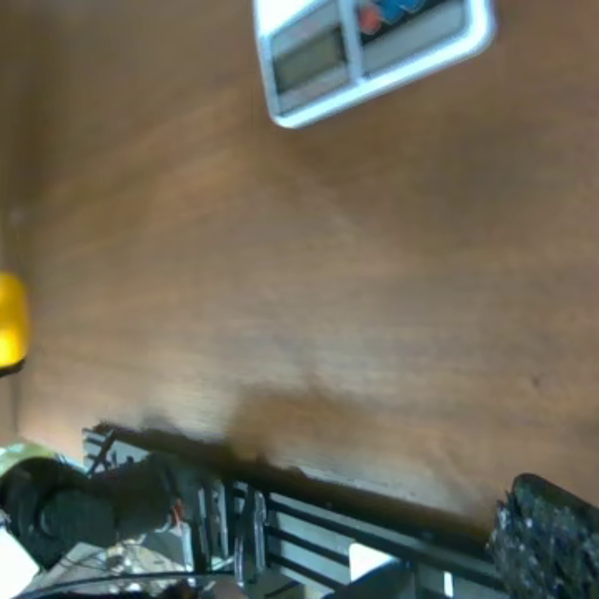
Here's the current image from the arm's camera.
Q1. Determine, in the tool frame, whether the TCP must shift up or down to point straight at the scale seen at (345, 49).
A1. up

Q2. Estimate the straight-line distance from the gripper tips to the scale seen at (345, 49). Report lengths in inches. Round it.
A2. 12 in

